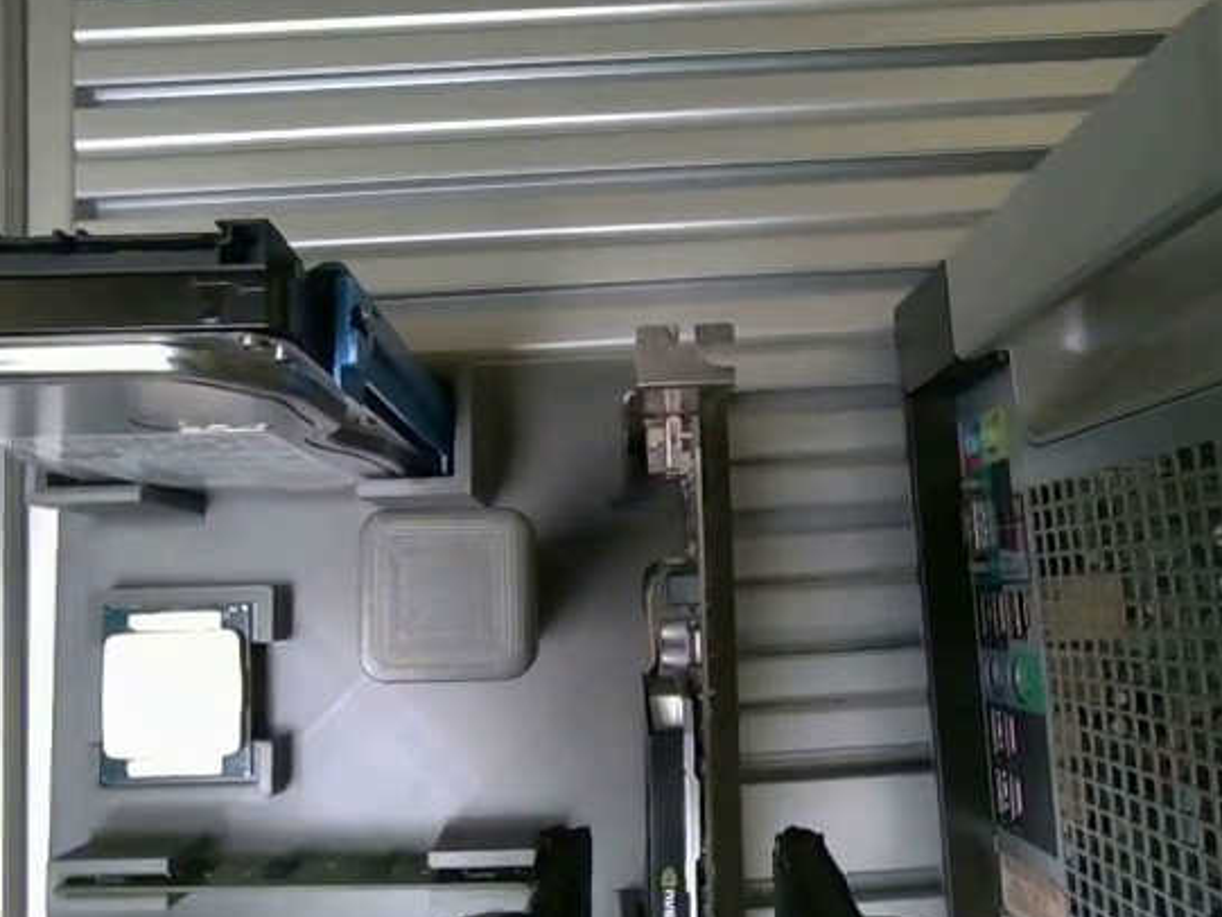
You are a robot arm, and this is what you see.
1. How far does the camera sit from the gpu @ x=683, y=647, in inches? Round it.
8 in.
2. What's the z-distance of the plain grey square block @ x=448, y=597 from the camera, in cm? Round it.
15 cm.
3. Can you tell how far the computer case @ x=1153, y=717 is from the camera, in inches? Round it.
7 in.
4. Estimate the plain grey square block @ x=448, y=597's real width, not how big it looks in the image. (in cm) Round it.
3 cm.
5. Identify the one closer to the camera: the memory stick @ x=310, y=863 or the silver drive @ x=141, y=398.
The silver drive.
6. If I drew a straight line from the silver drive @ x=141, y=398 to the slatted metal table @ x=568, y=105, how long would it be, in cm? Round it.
20 cm.
